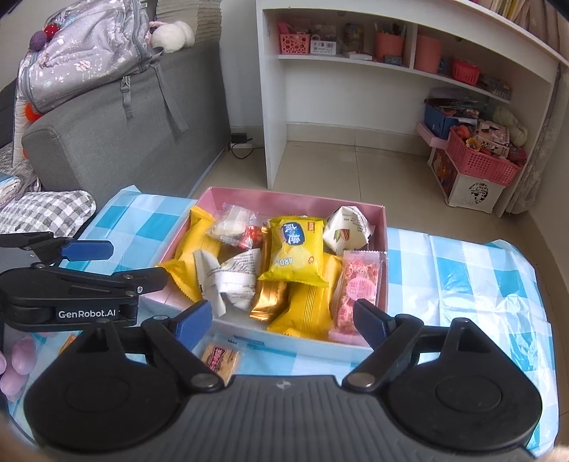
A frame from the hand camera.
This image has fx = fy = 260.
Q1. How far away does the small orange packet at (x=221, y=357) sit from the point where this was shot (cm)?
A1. Around 23.9 cm

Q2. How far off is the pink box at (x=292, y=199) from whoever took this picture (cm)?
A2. Around 36.2 cm

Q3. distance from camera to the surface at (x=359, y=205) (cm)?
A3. Around 33.8 cm

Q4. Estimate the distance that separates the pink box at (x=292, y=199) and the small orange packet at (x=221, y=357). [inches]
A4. Around 8.8 in

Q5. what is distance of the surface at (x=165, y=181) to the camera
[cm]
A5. Around 70.7 cm

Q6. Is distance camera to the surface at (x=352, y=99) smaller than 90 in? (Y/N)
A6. Y

